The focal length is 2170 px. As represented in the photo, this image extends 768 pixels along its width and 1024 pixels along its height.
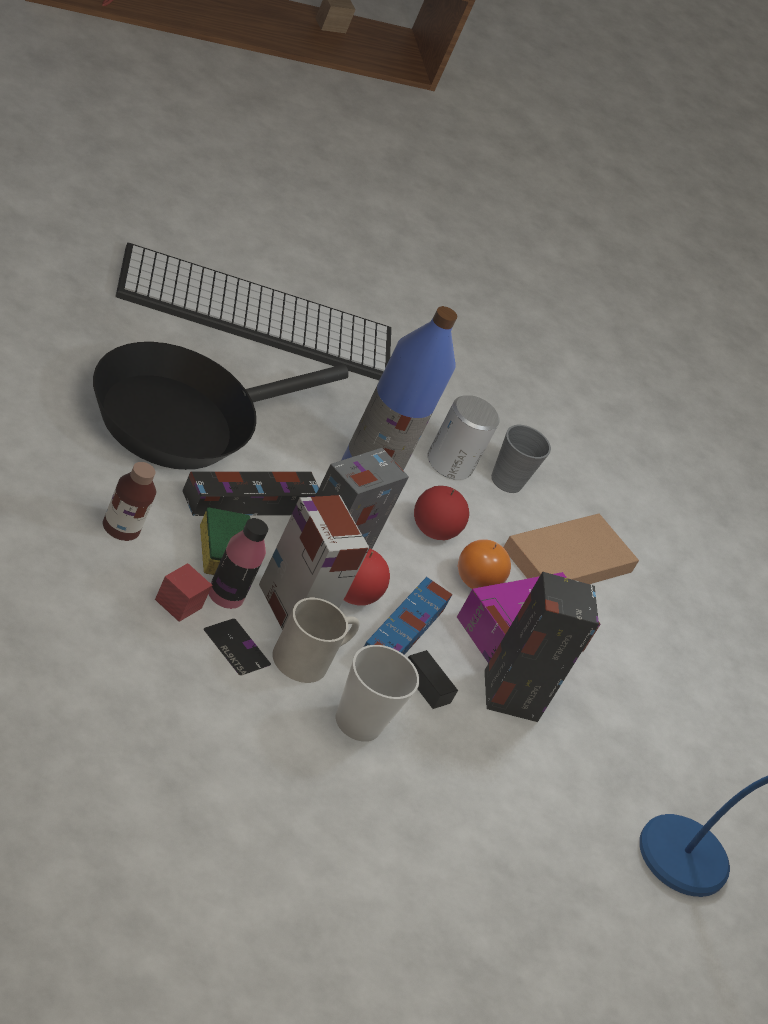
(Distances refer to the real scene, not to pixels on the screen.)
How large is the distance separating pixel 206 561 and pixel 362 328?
25.45 inches

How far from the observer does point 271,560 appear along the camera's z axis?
288.2cm

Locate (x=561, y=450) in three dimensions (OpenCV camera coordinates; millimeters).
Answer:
(276, -96, 3381)

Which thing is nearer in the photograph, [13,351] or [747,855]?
[747,855]

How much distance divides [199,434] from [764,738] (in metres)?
0.91

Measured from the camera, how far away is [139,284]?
326.4cm

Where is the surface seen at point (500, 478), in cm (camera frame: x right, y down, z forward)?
(17.4, -5.0, 324.3)

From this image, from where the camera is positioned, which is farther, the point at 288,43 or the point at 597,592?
the point at 288,43

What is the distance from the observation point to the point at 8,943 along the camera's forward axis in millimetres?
2367

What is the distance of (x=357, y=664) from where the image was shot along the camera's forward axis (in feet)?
9.06

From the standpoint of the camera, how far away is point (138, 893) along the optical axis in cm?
247.8

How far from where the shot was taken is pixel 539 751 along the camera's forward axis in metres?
2.88

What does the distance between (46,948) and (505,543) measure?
40.85 inches

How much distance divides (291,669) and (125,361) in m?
0.57

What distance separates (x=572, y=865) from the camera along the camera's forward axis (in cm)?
275.6

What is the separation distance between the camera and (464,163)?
3.89m
